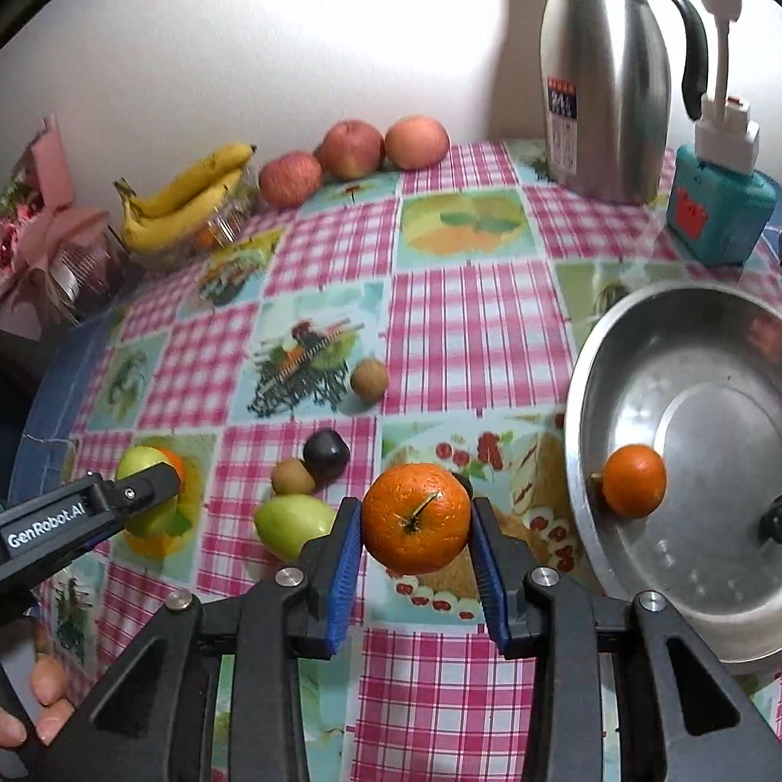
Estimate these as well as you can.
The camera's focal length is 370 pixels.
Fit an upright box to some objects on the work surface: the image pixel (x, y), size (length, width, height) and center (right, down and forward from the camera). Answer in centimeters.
- small brown longan: [369, 379], [2.3, 1.8, 2.2], [-1.0, -0.4, 21.9] cm

